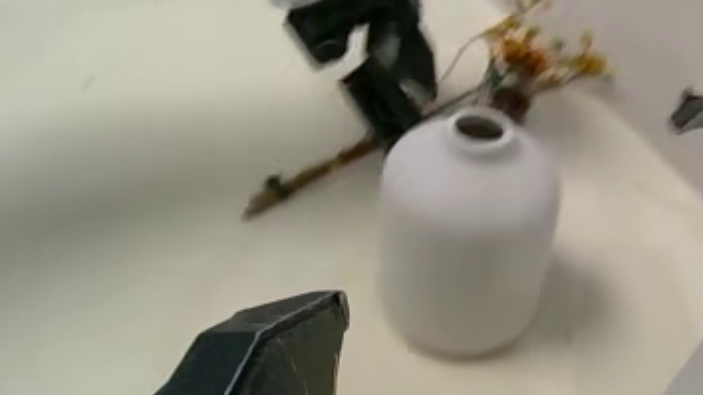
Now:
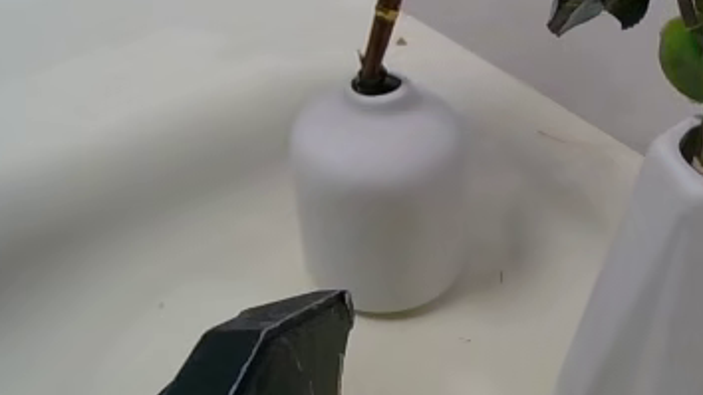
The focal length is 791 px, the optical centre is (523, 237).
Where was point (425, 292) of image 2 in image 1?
[490, 340]
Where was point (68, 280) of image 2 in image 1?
[149, 258]
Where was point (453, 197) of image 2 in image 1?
[536, 254]
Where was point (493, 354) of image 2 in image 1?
out of view
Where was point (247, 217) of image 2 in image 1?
[330, 223]
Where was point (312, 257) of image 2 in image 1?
[385, 283]
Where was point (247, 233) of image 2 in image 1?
[327, 240]
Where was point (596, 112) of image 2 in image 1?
[701, 170]
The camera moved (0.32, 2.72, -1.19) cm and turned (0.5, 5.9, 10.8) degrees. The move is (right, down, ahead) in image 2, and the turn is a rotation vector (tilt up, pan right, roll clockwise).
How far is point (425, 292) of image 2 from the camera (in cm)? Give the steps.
Match in image 1: (490, 340)
Lens distortion: small
Without the rotation = (490, 340) rotated by (-0.5, -5.9, -10.8) degrees = (429, 360)
Shift in y = 360 − 292 = 68 px
Pixels from centre = 360 − 237 = 123 px
Depth = (focal length × move down − pixels from centre × move ahead) / shift = (791 × 2.72 − 123 × (-1.19)) / 68 = (2151.52 − (-146.37)) / 68 = 2297.89 / 68 = 33.8 cm
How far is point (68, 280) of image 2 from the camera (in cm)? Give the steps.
Match in image 1: (149, 258)
Lens distortion: small
Without the rotation = (149, 258) rotated by (-0.5, -5.9, -10.8) degrees = (56, 348)
Shift in y = 348 − 280 = 68 px
Pixels from centre = 348 − 237 = 111 px
Depth = (focal length × move down − pixels from centre × move ahead) / shift = (791 × 2.72 − 111 × (-1.19)) / 68 = (2151.52 − (-132.09)) / 68 = 2283.61 / 68 = 33.6 cm
